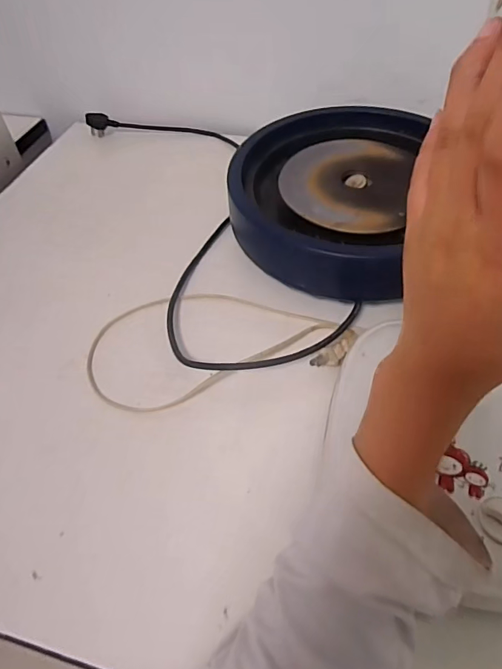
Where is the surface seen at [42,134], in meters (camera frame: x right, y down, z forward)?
(-0.379, -0.367, 0.796)

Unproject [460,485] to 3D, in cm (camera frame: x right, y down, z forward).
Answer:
(15.1, 10.7, 33.2)

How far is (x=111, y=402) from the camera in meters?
0.438

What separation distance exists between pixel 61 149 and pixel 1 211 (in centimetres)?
16.1

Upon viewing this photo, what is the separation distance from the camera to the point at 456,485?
332mm

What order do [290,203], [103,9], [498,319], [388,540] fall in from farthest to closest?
[103,9] → [290,203] → [388,540] → [498,319]

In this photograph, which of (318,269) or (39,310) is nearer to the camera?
(318,269)

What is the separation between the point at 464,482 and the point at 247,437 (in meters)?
0.179

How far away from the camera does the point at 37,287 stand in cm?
54.5

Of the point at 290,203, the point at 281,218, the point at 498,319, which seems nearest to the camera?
the point at 498,319

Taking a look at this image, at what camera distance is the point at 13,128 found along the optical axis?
2.365ft

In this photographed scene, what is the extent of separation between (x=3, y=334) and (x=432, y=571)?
0.487 meters

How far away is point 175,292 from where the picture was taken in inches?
19.93

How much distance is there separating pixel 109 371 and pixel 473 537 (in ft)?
1.125

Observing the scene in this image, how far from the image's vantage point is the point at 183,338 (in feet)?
1.575

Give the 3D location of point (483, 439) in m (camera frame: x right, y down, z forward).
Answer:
(0.178, 0.079, 0.351)

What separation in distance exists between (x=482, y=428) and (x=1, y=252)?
558 millimetres

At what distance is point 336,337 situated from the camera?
44.2 cm

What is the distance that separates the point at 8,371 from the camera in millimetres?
499

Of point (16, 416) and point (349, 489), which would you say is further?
point (16, 416)

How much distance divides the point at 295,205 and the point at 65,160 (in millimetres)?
392

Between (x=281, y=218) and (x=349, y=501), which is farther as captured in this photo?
(x=281, y=218)

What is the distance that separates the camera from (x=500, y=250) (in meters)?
0.173
